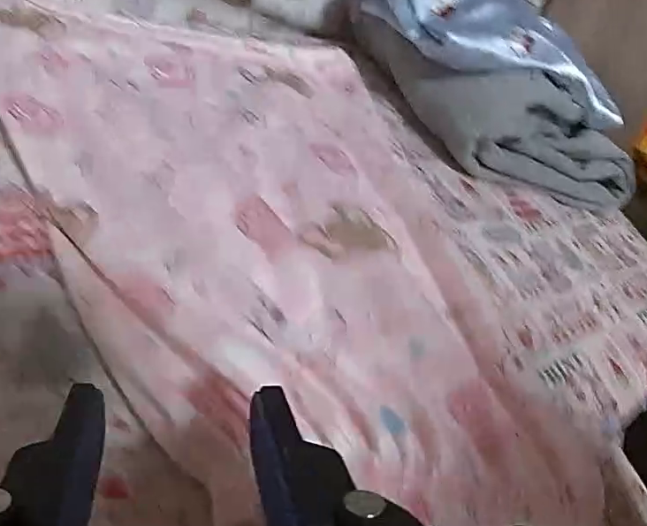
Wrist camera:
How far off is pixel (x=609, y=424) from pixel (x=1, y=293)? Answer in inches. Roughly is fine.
12 in
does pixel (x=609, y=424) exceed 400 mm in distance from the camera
no
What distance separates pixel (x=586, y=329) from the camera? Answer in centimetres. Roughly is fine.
32 cm
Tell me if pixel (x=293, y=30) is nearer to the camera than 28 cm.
no
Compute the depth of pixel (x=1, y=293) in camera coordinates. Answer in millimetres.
166 mm
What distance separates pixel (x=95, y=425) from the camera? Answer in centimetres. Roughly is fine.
10 cm
